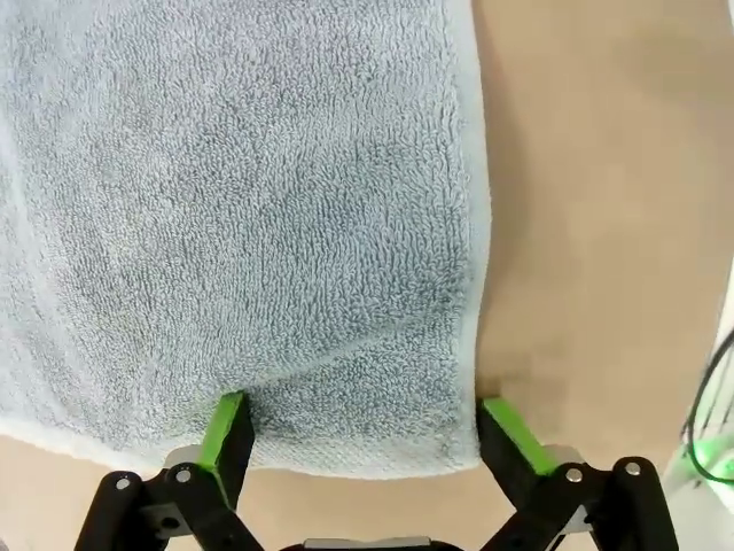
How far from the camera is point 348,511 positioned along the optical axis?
15.9 cm

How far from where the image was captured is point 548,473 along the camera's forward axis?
0.297ft

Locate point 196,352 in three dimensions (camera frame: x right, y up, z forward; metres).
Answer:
(-0.059, -0.024, 0.138)

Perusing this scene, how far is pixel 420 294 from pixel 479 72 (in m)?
0.07

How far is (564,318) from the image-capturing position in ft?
0.40

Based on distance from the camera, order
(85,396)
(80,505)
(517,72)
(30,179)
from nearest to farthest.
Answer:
(517,72)
(30,179)
(85,396)
(80,505)

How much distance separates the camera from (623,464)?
0.09 m

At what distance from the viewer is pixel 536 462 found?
0.10 metres

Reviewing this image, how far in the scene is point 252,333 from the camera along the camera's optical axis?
0.13m

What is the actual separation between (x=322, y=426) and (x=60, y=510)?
23.4cm

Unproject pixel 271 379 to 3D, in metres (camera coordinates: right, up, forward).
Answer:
(-0.032, -0.033, 0.138)

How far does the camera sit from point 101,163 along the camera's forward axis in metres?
0.12

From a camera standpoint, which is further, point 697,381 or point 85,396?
point 85,396

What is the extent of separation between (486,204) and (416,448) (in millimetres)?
89

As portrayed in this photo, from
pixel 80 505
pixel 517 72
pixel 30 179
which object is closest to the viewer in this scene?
pixel 517 72

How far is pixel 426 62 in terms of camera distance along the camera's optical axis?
10.0 cm

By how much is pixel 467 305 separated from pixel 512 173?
0.04 metres

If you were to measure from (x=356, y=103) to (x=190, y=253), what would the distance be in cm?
6.9

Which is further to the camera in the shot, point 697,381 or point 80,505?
point 80,505

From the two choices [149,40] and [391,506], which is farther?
[391,506]

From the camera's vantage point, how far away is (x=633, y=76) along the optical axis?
9.3 cm

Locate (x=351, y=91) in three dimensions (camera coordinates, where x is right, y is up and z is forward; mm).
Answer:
(-4, 52, 104)

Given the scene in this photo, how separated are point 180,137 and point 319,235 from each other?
0.05 meters
